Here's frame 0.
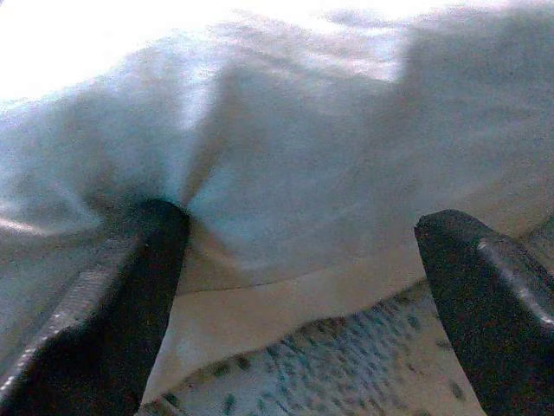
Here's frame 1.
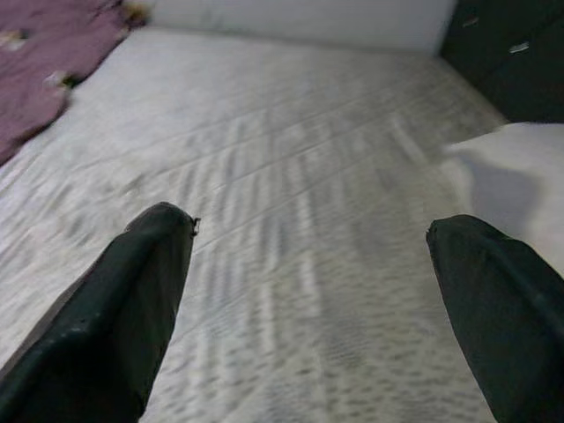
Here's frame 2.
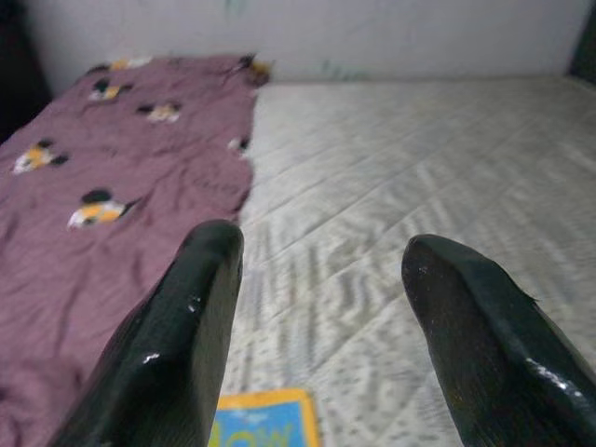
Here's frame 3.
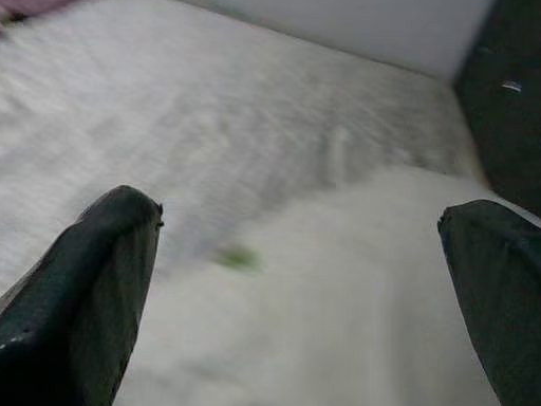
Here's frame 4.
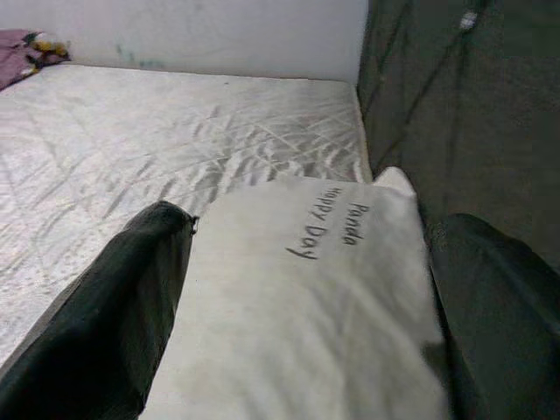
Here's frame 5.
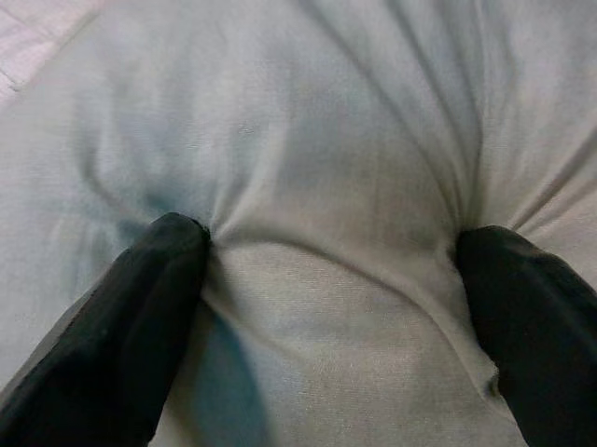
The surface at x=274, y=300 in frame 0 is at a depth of 12.0cm.
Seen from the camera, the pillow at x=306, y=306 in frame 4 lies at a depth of 32.2cm.
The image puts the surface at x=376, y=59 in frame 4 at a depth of 85.3cm.
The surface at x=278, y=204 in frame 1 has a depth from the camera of 62.1cm.
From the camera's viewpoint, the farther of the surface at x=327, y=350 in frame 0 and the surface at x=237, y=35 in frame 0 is the surface at x=327, y=350 in frame 0.
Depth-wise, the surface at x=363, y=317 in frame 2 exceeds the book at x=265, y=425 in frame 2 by 11.9cm.
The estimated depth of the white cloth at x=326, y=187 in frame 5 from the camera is 8.7cm.
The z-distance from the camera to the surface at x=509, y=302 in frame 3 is 7.7cm.
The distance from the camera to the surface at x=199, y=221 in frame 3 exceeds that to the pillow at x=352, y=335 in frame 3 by 30.6cm.
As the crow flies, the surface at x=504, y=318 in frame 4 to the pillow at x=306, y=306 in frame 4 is 26.1cm.
